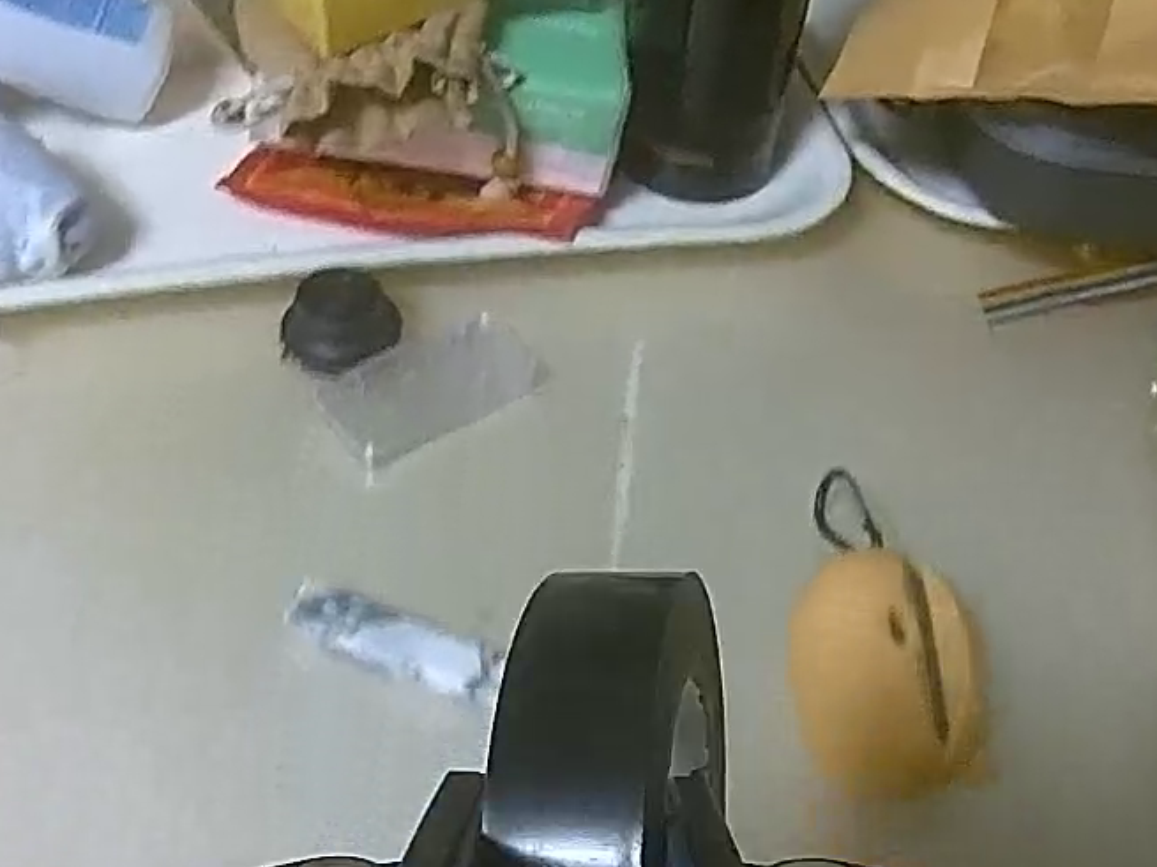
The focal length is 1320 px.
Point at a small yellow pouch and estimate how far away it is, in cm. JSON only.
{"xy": [887, 677], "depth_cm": 32.4}
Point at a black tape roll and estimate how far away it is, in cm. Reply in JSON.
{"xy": [599, 834], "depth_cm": 13.2}
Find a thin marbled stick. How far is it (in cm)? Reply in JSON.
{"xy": [396, 643], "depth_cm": 35.7}
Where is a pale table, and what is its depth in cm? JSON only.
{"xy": [23, 604], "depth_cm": 36.2}
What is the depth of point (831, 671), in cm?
33.2
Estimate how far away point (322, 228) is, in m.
0.469
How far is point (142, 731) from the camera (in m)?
0.341
